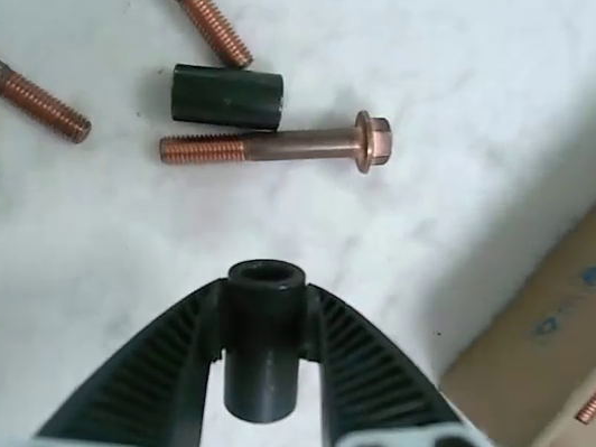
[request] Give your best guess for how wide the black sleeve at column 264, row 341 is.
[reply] The black sleeve at column 264, row 341: about 20 mm.
